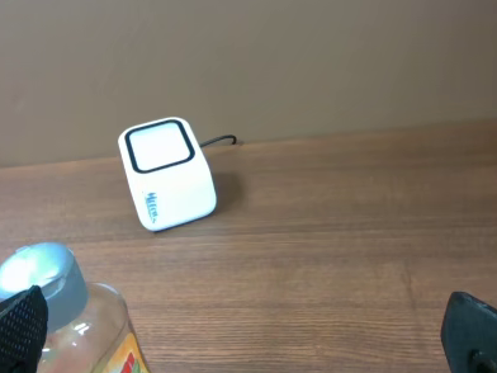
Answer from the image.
If two balls were rolled at equal speed straight from the camera, one to the white scanner and one to the silver cap at (x=41, y=264), which object would be hit later, the silver cap at (x=41, y=264) or the white scanner?
Answer:
The white scanner.
To put the white scanner dead centre, is aiming the camera a bit more to the left the correct fix?
Answer:
Yes.
Does the white scanner fail to be farther from the camera than the bottle at (x=91, y=358)?
Answer:
No.
Suppose the image is mirrored across its vertical midline. Is the white scanner then left or right of centre?
Answer:
Right.
